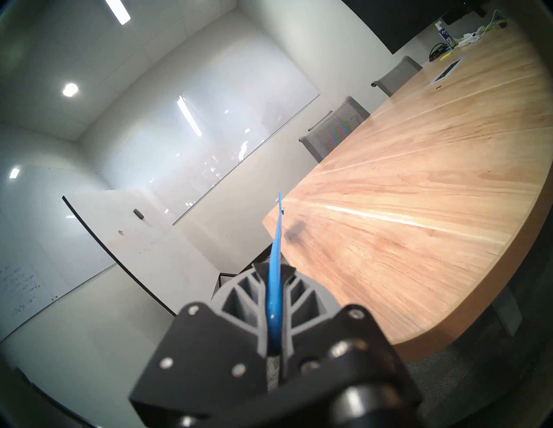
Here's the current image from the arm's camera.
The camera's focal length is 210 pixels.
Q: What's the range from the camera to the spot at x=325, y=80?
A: 254 cm.
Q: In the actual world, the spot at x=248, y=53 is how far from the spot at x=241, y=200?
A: 202 cm.
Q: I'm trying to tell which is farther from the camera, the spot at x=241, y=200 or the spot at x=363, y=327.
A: The spot at x=241, y=200.
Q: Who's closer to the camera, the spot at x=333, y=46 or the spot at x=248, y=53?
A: The spot at x=333, y=46.
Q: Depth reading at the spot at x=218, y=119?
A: 268 cm.
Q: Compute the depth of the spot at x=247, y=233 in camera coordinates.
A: 287 cm.
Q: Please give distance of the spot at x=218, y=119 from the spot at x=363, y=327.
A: 300 cm.
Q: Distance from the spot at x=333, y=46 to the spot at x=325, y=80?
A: 56 cm.
